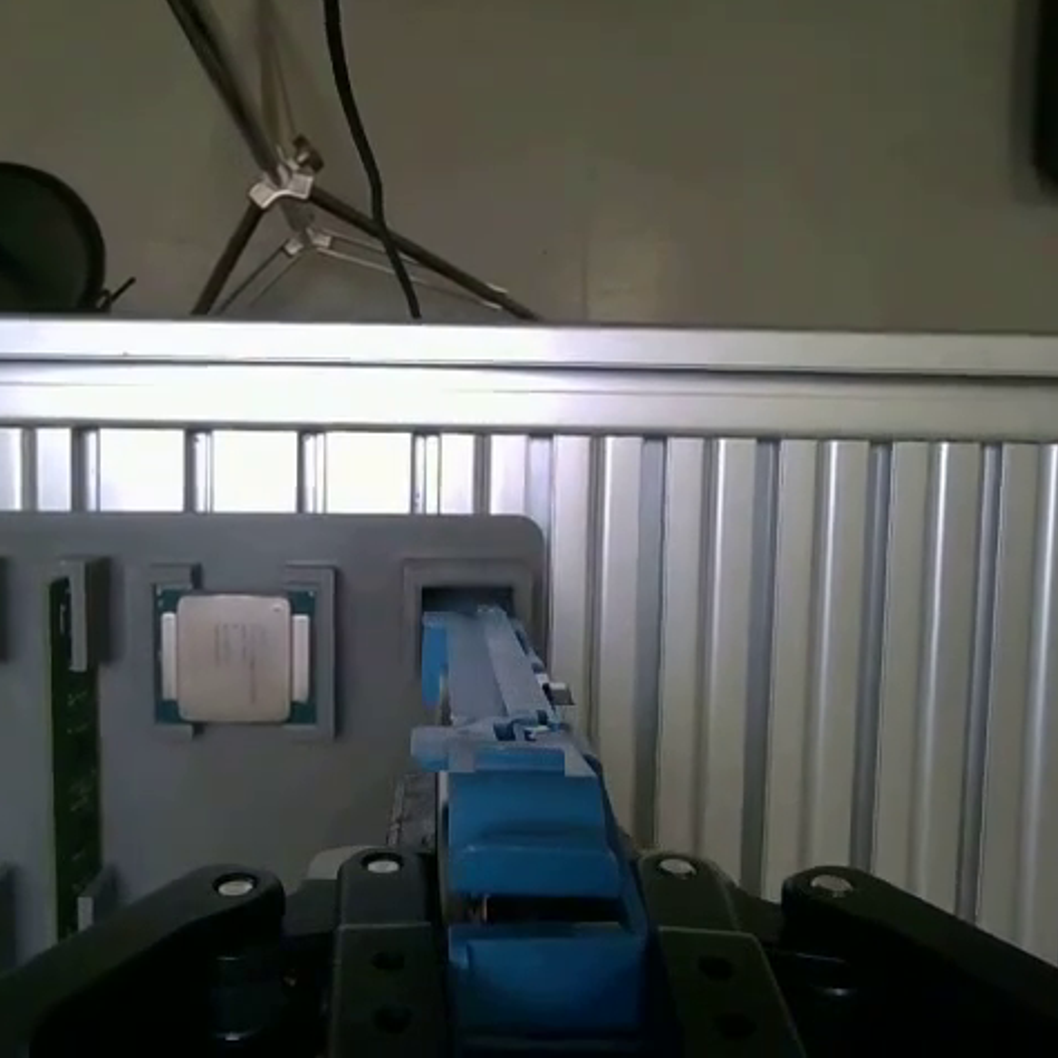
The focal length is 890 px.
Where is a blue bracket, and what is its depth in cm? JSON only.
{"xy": [547, 934], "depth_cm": 10.1}
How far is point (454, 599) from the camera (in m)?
0.292
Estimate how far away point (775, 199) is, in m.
1.121
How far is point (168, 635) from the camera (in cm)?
28.9
